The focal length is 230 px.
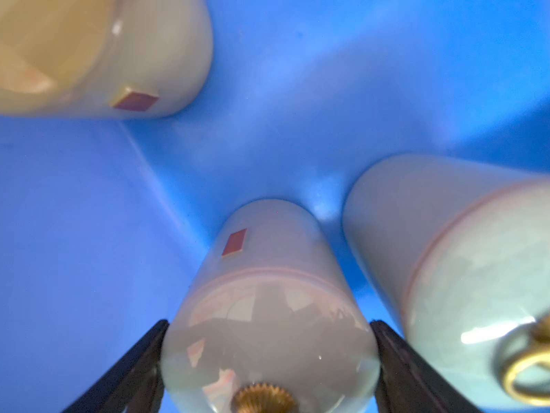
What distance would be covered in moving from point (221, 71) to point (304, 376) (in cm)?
14.2

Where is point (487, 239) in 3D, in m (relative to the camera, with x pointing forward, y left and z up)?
(0.070, -0.063, -0.009)

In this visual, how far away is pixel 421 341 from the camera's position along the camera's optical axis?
8.1 centimetres

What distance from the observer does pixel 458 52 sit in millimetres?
132

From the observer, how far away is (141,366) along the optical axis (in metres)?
0.07

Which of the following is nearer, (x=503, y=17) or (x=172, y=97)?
(x=172, y=97)

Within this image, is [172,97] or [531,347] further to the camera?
[172,97]

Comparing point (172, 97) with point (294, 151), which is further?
point (294, 151)

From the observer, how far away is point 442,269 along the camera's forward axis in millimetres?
75

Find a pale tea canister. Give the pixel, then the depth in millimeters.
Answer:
(269,314), 74 millimeters

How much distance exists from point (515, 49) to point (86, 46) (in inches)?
7.92

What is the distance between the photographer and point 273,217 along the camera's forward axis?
0.404 feet

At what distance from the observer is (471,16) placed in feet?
0.41

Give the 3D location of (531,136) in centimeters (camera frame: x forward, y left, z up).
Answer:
(14.5, -15.7, 4.0)

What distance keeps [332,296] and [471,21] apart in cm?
15.8

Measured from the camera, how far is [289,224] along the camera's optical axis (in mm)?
119

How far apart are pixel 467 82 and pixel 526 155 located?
0.198 ft

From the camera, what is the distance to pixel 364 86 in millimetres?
136
